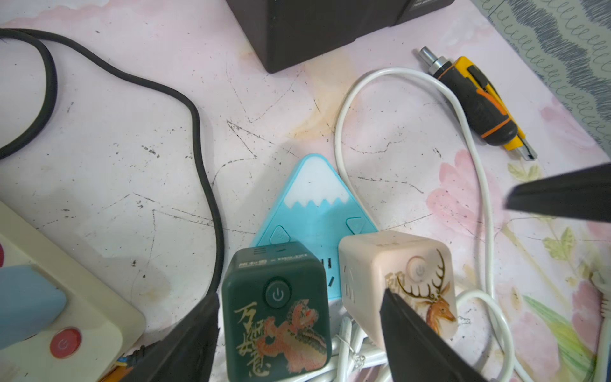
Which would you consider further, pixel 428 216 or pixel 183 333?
pixel 428 216

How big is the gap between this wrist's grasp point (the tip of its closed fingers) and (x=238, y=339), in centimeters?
4.0

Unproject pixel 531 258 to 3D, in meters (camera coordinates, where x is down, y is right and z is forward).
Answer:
(0.081, 0.274, 0.255)

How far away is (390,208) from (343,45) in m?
0.206

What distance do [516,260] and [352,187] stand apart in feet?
0.701

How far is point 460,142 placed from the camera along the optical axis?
278 mm

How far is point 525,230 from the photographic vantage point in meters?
0.263

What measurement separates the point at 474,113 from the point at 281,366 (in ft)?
1.053

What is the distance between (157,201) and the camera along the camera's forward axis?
19.9 cm

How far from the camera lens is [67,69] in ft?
0.701

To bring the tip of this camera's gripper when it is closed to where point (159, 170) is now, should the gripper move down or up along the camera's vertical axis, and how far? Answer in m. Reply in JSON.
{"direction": "up", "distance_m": 0.064}

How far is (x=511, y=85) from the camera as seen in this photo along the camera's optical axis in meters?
0.321

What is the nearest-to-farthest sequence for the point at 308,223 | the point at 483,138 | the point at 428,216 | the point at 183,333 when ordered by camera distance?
the point at 183,333
the point at 308,223
the point at 428,216
the point at 483,138

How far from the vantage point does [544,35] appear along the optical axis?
361 millimetres

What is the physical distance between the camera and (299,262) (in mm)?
118

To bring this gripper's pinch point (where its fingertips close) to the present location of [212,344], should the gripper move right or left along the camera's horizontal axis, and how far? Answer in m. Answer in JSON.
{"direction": "left", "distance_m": 0.037}

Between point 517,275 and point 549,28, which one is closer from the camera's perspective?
point 517,275

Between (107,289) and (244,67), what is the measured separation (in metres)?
0.239

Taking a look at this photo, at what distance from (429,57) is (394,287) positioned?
296 mm

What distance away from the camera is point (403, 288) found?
12.5 centimetres

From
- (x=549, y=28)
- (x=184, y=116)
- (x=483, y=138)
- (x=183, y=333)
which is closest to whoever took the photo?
(x=183, y=333)

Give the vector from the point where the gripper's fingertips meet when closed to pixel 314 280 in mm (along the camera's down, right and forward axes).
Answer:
(-2, 7, 21)

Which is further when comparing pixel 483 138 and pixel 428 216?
pixel 483 138

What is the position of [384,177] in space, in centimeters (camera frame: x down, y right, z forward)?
(-0.9, 9.7, 24.7)

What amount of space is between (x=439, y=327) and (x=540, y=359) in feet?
0.711

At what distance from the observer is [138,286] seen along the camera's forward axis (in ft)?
0.594

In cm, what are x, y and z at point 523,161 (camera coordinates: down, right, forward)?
(-3.1, 30.1, 29.0)
